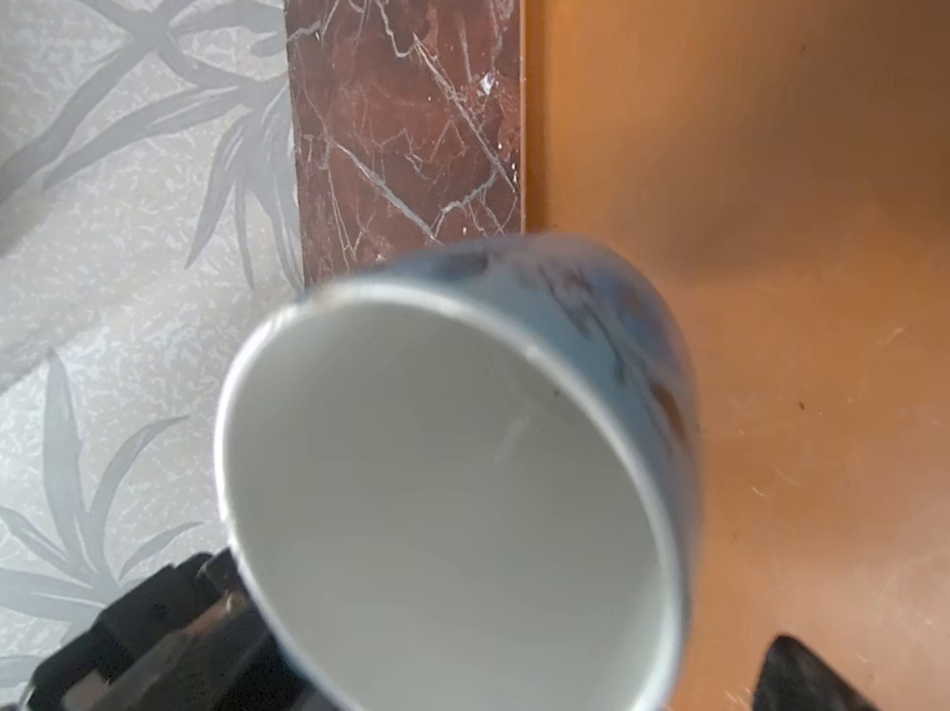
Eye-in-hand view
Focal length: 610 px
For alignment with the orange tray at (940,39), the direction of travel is right.
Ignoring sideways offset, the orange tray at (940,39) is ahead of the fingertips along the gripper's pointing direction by 0.099 m.
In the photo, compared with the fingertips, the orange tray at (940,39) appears higher.
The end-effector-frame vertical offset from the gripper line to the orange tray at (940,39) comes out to 0.077 m up.
